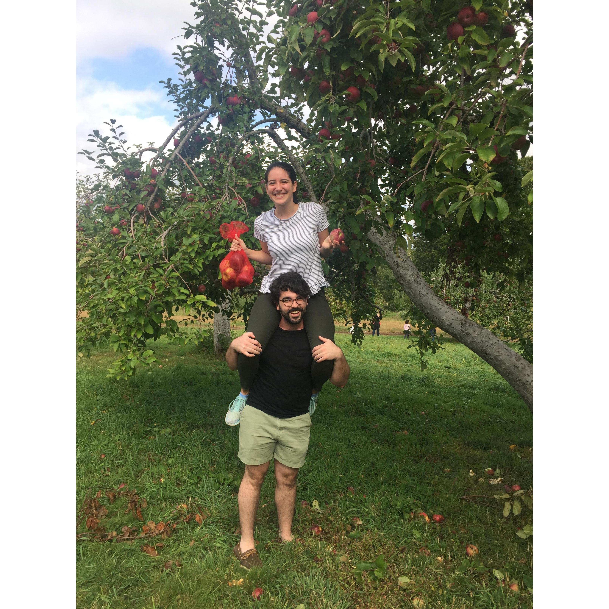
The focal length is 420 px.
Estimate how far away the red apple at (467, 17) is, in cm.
232.4
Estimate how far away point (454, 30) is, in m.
2.371
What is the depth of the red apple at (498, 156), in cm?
220.1
